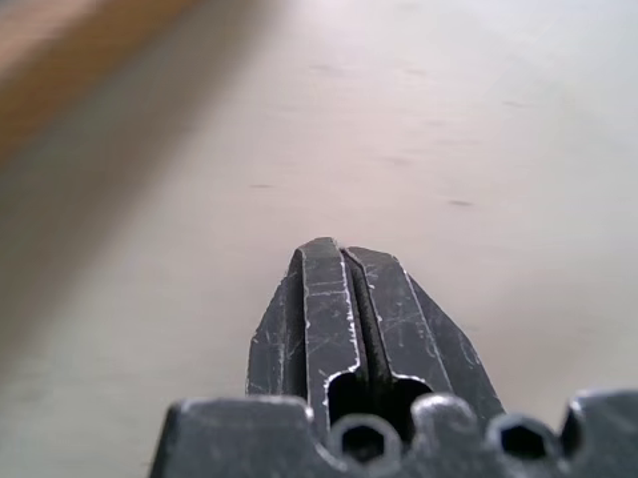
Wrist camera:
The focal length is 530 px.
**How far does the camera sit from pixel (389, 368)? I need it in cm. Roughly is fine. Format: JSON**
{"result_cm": 6}

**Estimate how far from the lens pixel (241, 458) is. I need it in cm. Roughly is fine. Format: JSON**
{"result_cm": 5}

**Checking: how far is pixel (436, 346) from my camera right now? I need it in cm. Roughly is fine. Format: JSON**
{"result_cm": 7}

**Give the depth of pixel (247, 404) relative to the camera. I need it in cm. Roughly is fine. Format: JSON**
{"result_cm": 5}

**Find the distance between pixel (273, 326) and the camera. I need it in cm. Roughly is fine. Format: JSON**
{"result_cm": 7}

